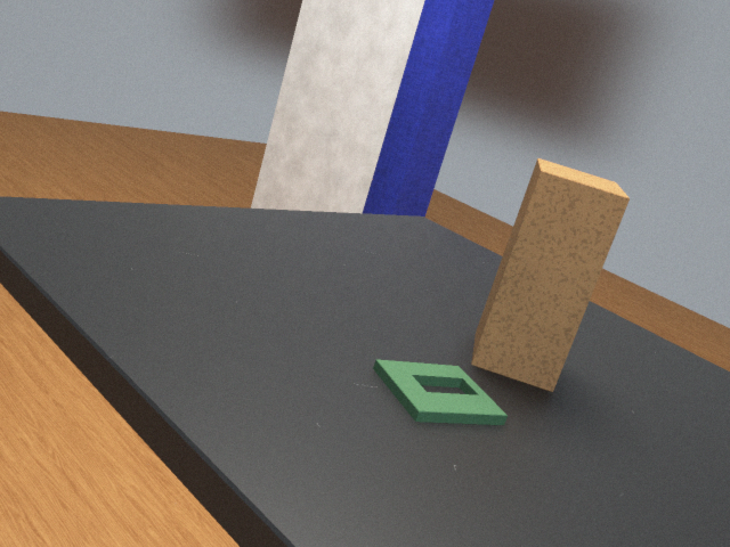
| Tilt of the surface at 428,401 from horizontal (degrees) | 0 |
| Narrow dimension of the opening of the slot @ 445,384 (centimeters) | 2.7 |
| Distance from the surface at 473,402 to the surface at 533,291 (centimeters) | 12.7 |
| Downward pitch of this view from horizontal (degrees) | 17 |
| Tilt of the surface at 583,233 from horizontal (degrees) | 90 |
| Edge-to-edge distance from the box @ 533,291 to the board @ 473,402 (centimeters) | 3.7 |
